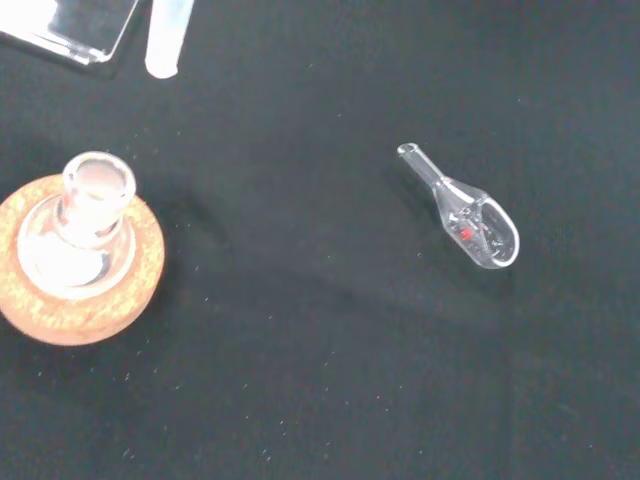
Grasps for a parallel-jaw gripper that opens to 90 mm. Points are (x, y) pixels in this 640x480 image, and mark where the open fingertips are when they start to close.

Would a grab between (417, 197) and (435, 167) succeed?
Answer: Yes

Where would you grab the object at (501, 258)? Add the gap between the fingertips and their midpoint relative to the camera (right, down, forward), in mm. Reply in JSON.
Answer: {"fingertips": [[441, 242], [475, 184]], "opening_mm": 59, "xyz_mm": [93, -20, 417]}

